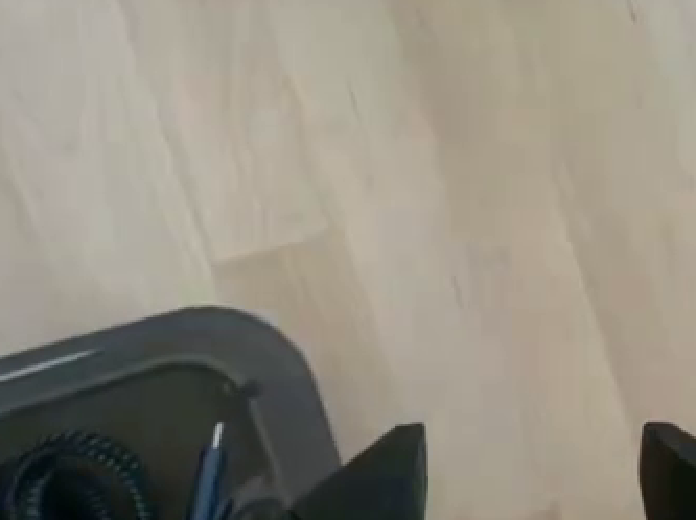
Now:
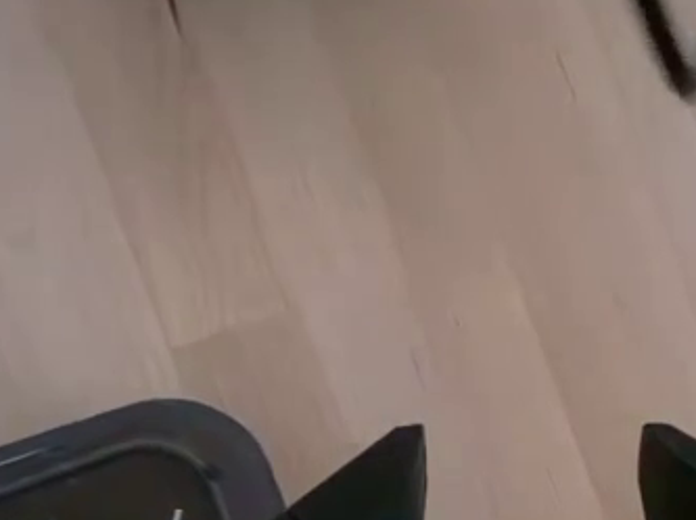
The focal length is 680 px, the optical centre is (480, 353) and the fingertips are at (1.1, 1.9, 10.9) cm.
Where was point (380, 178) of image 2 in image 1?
[427, 95]
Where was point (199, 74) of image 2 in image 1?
out of view
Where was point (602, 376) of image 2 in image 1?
[646, 313]
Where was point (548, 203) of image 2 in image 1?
[599, 130]
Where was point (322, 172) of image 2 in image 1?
[371, 84]
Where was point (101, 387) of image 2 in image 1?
[142, 287]
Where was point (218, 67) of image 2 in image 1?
out of view
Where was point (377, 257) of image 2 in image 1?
[421, 178]
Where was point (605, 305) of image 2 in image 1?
[652, 240]
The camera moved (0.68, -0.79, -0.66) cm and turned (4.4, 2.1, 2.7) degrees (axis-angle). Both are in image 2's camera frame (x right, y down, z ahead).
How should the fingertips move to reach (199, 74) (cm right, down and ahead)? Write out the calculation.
Match in image 1: out of view, so can't triangulate
Depth by eye ≈ 25.5 cm
Right of the camera ≈ -10.6 cm
Down from the camera ≈ -10.6 cm
Offset = (right, down, depth) - fingertips = (-10.6, -10.6, 25.5) - (1.1, 1.9, 10.9) = (-11.7, -12.5, 14.6) cm
Between the fingers? no
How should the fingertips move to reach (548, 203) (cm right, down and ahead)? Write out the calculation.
Match in image 1: (599, 130)
Lens distortion: small
Without the rotation = (599, 130) rotated by (-4.4, -2.1, -2.7) degrees = (562, 183)
Shift in y = 183 - 203 = -20 px
Pixels from centre = 183 - 353 = -170 px
Depth = (focal length · move down - pixels from centre · move ahead) / shift = (680 · (-0.79) - (-170) · (-0.66)) / (-20) = (-537.2 - 112.2) / (-20) = -649.4 / (-20) = 32.5 cm
Right of the camera = (x - centre x) · depth / focal length = (548 - 480) · 32.5 / 680 = 3.2 cm
Down from the camera = (y - centre y) · depth / focal length = (203 - 353) · 32.5 / 680 = -7.2 cm
Offset = (right, down, depth) - fingertips = (3.2, -7.2, 32.5) - (1.1, 1.9, 10.9) = (2.1, -9.1, 21.6) cm
Between the fingers? no
